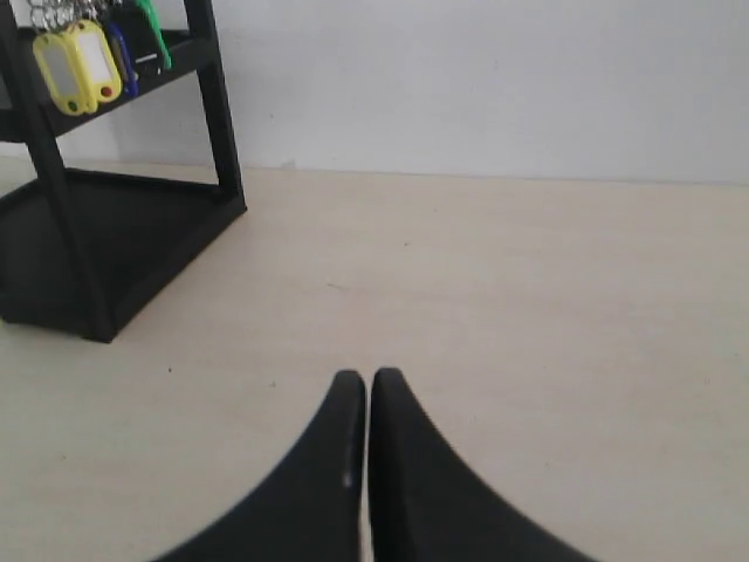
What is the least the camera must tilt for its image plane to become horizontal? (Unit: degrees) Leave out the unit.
56
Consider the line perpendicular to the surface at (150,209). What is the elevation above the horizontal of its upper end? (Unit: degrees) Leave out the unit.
89
